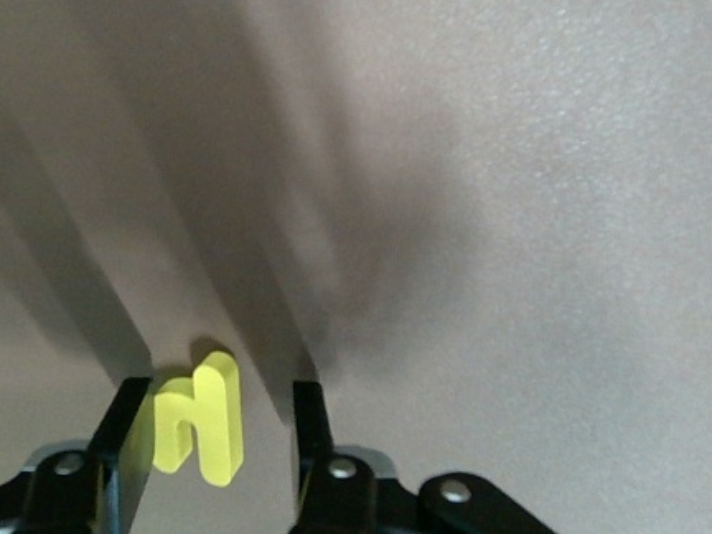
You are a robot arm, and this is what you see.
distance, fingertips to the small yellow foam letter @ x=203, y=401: 1.9cm.
